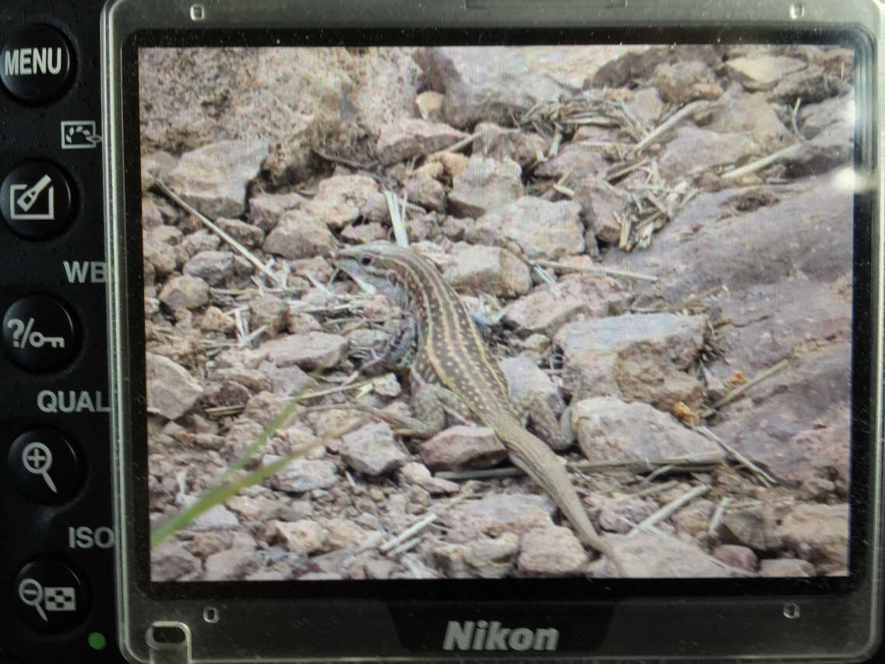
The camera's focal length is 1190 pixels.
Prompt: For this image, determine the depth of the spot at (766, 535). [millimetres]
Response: Its depth is about 101 millimeters.

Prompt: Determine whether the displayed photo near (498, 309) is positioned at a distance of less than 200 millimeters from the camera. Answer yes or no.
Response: Yes.

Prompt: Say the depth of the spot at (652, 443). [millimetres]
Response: Looks like 101 millimeters.

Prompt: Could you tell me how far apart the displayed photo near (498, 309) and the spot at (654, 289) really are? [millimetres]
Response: Approximately 13 millimeters.

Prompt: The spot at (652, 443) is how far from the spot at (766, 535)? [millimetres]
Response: 12 millimeters or so.

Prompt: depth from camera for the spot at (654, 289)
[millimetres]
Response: I'd say 102 millimeters.

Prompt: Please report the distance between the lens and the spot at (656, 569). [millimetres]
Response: About 101 millimeters from the camera.

